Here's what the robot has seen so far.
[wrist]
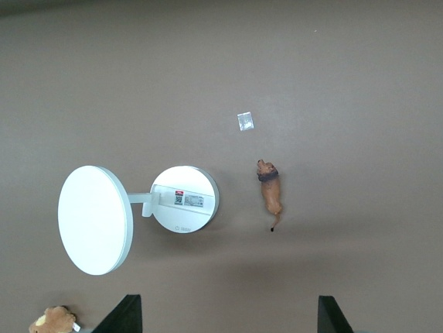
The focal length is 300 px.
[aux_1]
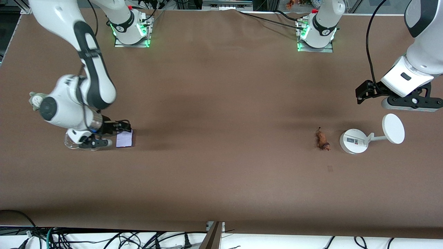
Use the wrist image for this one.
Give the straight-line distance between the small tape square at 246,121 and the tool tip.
around 41 cm

